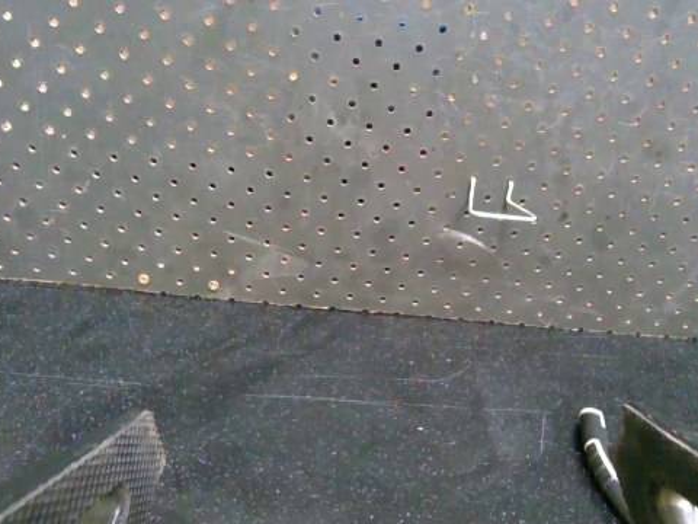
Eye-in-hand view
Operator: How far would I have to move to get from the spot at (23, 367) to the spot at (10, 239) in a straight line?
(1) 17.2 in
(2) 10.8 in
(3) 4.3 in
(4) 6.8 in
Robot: 3
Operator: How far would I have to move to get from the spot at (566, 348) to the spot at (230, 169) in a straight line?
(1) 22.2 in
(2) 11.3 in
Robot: 2
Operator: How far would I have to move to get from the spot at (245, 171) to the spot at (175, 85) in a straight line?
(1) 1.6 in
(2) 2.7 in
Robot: 2
